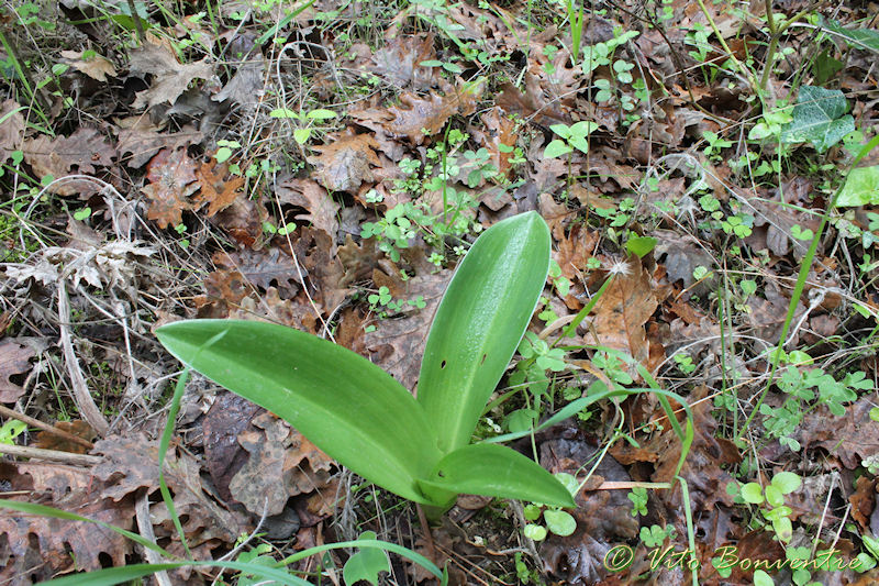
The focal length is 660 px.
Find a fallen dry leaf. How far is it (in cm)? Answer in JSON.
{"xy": [407, 330], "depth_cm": 40.8}
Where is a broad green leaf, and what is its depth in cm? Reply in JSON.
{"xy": [316, 395], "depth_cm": 28.8}
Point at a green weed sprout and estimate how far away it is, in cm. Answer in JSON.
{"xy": [384, 404], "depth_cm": 29.8}
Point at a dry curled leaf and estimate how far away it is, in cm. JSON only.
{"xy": [624, 312], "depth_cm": 40.7}
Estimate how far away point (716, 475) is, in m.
0.355
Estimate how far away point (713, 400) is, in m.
0.385
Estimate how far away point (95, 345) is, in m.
0.402
